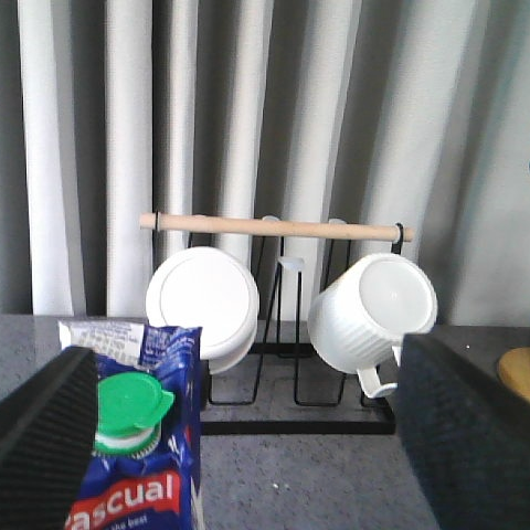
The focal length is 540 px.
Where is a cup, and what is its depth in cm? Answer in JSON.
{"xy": [381, 300], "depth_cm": 42.9}
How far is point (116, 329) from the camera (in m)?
0.25
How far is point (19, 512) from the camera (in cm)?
7.6
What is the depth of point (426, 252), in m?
0.73
